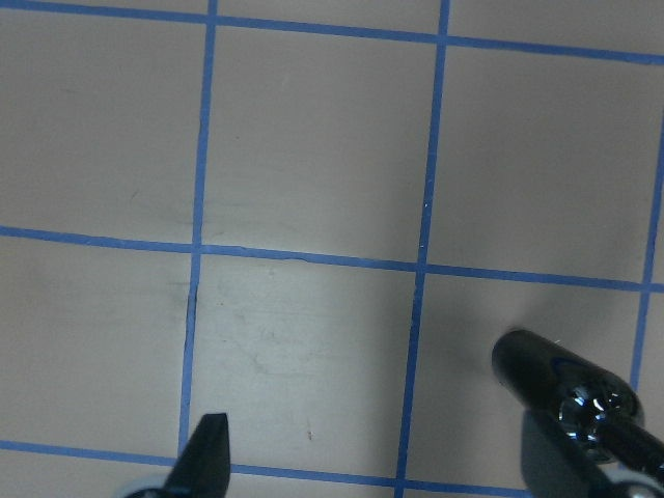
**Question:** i need the depth for the spot at pixel x=550, y=361
a) 408 mm
b) 199 mm
**Answer:** a)

**Question:** Find the distance between the spot at pixel x=493, y=104 and the camera.
a) 500 mm
b) 874 mm
**Answer:** a)

**Question:** Work out how far the spot at pixel x=33, y=406 is from the camera's viewpoint.
a) 269 mm
b) 522 mm
c) 71 mm
d) 139 mm
**Answer:** b)

**Question:** Give me the range from the camera to the spot at pixel x=118, y=431.
a) 523 mm
b) 833 mm
**Answer:** a)

**Question:** Estimate depth: the spot at pixel x=156, y=372.
a) 824 mm
b) 327 mm
c) 1310 mm
d) 519 mm
**Answer:** d)

**Question:** Estimate the camera's range to the spot at pixel x=460, y=217.
a) 508 mm
b) 1065 mm
**Answer:** a)

